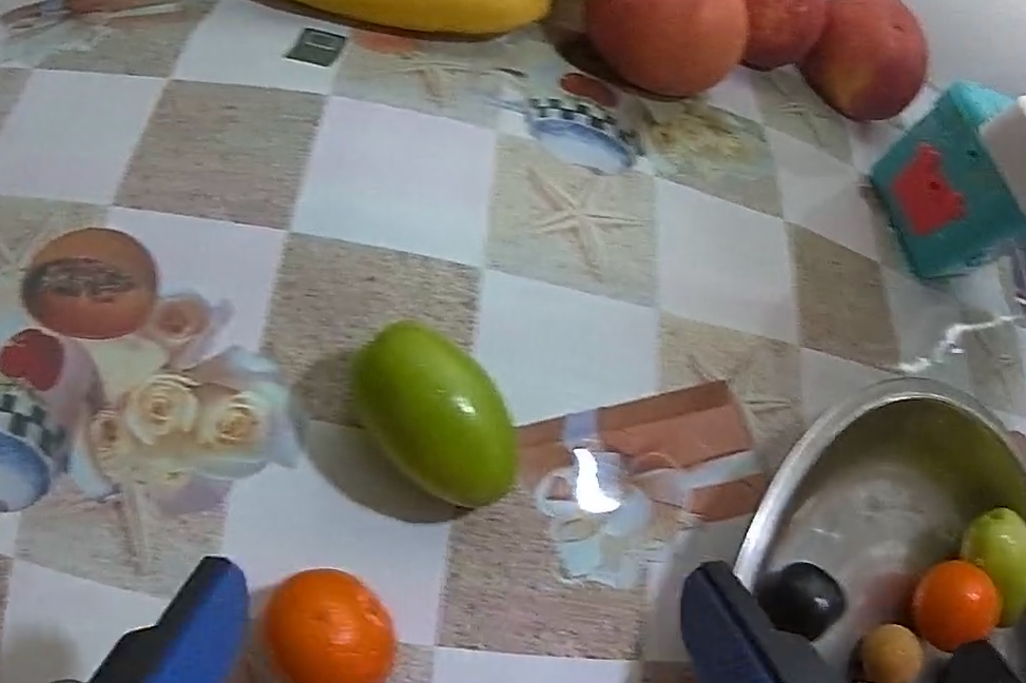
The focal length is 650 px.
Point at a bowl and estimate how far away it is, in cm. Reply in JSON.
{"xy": [849, 445], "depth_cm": 20.4}
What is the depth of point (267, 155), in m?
0.212
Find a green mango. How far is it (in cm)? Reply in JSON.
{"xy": [432, 411], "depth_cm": 16.6}
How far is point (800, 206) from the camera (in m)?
0.261
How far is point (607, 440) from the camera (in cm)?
20.7
